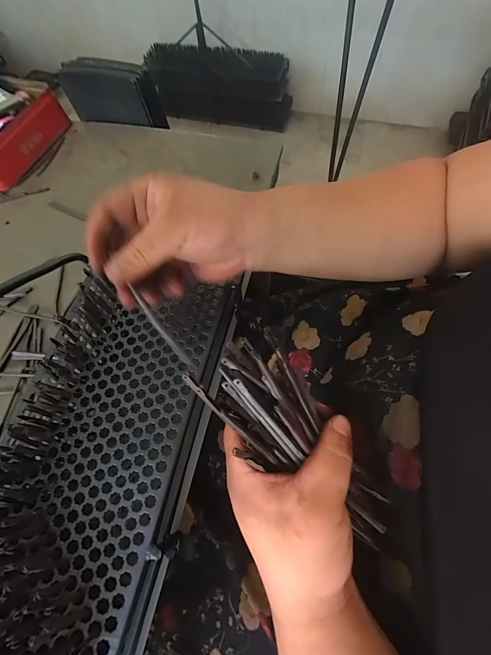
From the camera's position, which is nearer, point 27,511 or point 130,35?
point 27,511

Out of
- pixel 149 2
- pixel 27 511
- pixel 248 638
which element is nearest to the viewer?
pixel 27 511

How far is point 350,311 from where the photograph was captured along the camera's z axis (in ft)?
1.249

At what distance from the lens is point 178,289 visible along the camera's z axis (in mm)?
242

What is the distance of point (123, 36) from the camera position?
49.08 inches

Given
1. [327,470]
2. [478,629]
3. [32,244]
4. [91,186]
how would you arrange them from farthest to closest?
[91,186], [32,244], [478,629], [327,470]

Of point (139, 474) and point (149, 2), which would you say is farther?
point (149, 2)

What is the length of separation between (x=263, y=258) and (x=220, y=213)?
57mm

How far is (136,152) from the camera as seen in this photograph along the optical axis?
50.5 centimetres

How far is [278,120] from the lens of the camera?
4.241ft

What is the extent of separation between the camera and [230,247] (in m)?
0.219

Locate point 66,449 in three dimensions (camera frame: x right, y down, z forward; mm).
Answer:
(-141, 97, 241)

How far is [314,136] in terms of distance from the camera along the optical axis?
4.297 feet

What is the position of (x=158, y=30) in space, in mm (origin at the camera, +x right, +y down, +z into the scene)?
(-339, -1154, 1183)

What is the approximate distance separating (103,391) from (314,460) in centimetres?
17.9

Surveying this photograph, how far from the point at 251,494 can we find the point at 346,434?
0.224 feet

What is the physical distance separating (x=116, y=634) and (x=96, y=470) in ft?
0.331

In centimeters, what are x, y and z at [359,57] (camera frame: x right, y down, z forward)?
(38.0, -90.2, 101.7)

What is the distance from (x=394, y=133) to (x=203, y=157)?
1136 millimetres

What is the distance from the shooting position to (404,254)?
0.943 ft

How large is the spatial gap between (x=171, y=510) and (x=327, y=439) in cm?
15.9

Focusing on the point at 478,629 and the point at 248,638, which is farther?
the point at 248,638

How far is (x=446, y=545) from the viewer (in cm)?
23.5
